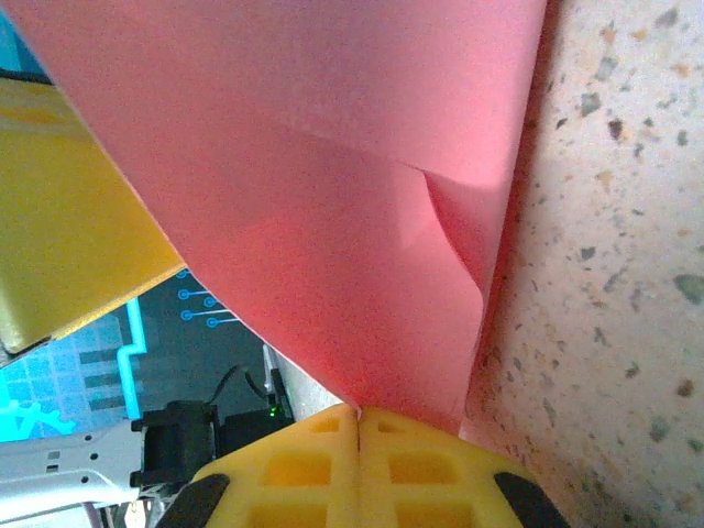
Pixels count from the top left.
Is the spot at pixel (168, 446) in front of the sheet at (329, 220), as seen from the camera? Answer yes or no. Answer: No
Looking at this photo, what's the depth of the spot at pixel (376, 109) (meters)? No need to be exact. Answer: 0.07 m
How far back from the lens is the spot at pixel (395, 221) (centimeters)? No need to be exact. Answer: 8 cm
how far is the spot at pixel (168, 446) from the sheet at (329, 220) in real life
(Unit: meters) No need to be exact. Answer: 0.40 m
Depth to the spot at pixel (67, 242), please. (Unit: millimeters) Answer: 62 mm
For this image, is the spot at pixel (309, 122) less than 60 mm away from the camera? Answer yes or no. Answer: No
